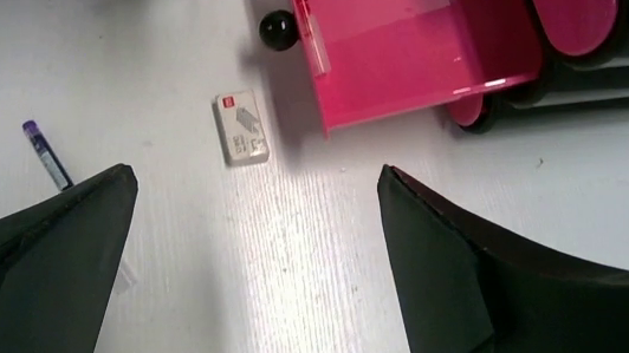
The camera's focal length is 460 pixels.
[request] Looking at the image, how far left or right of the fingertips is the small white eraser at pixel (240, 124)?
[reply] Something like 2.1 centimetres left.
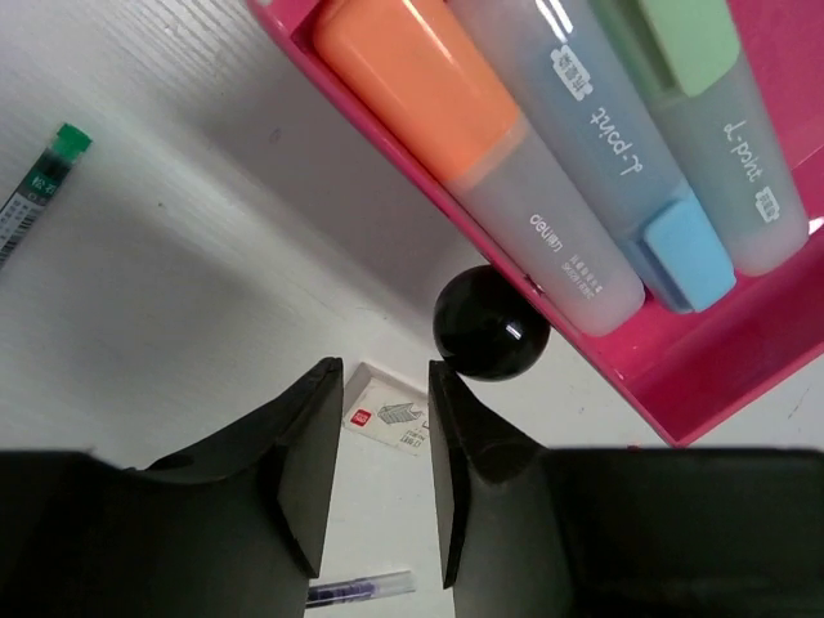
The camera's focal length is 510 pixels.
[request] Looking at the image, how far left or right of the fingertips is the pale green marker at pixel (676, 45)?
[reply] Something like 6.5 centimetres right.
